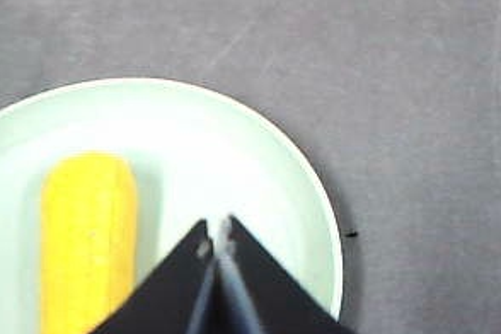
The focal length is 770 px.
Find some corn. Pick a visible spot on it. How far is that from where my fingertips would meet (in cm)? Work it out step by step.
Where the fingertips would meet: pixel (217, 237), depth ≈ 13.4 cm
Corn: pixel (89, 195), depth ≈ 31.4 cm
Ahead = object depth - fingertip depth = 31.4 - 13.4 = 18.0 cm
Right of the fingertips ≈ -5.3 cm
Down from the fingertips ≈ 1.7 cm
Distance = √(ahead² + right² + down²) = √(18.0² + (-5.3)² + 1.7²) = 18.8 cm
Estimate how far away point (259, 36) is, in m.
0.422
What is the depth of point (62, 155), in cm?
37.0
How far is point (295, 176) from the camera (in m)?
0.334
